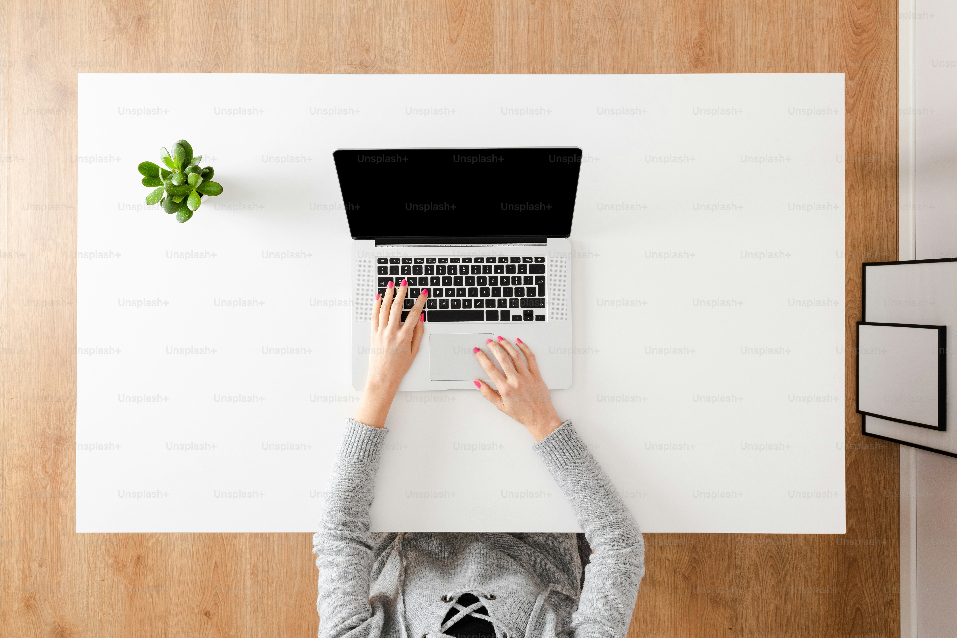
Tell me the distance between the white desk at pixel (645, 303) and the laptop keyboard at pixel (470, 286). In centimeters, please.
28.8

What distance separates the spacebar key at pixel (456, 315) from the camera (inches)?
36.2

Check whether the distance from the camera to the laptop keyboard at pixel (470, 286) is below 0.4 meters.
No

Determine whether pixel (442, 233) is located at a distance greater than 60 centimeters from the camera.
Yes

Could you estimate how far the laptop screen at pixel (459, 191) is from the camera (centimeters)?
88.5

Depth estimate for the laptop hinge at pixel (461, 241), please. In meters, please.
0.920

